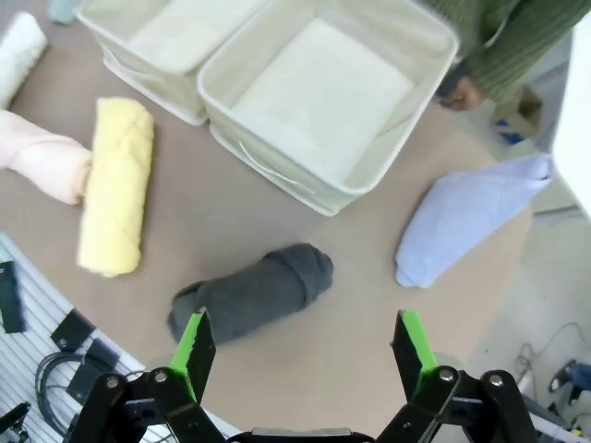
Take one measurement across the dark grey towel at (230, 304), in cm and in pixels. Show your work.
True span: about 20.5 cm
Edges: (171, 329), (331, 263)
Span in the image = sqrt((331 - 171)^2 + (329 - 263)^2) = 173 px
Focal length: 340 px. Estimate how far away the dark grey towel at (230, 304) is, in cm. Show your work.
Depth = focal length * true span / span in the image = 340 * 20.5 / 173 = 40.3 cm
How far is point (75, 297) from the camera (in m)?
0.404
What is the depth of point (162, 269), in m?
0.428
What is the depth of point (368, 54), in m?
0.489
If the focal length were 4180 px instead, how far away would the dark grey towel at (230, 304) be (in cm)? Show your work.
Depth = focal length * true span / span in the image = 4180 * 20.5 / 173 = 495.3 cm
